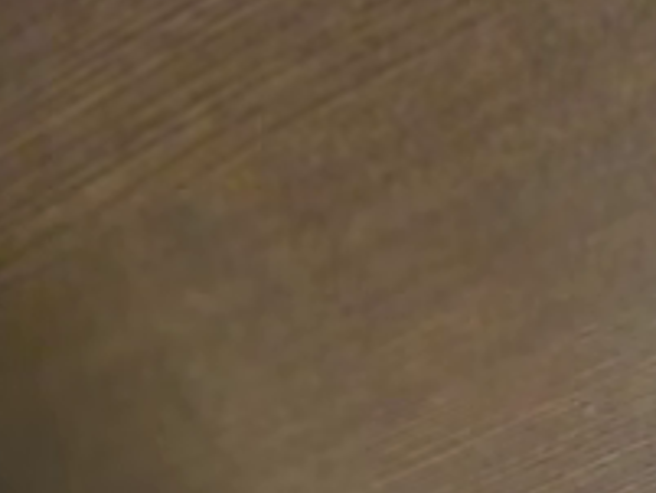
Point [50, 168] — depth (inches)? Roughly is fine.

13 inches

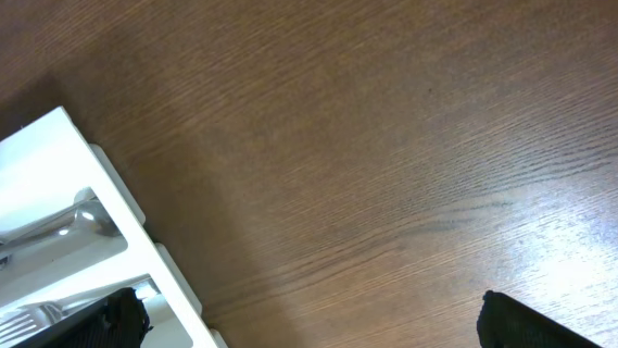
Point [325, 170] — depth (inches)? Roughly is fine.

12 inches

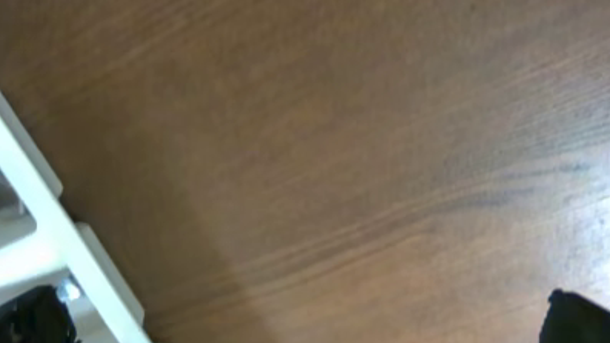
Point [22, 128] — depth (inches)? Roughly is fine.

12 inches

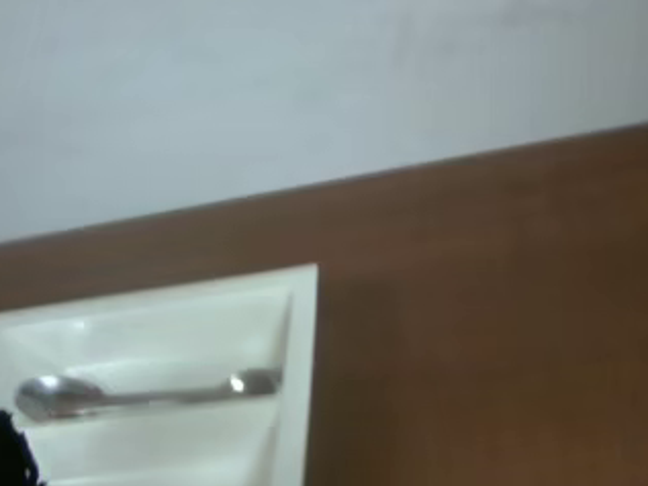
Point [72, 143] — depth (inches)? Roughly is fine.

25 inches

